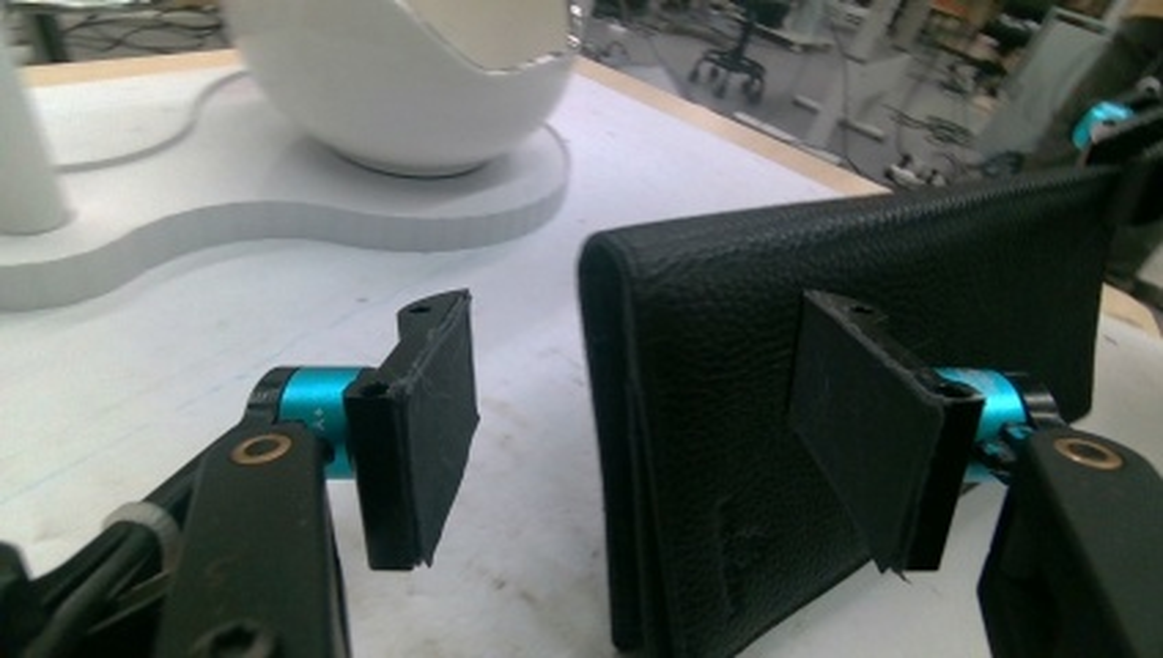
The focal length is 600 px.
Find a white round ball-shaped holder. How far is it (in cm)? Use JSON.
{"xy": [418, 80], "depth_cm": 19.9}
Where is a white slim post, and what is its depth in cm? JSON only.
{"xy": [34, 212], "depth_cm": 17.0}
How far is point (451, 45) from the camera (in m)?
0.19
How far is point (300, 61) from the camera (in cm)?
19.8
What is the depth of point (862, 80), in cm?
231.7
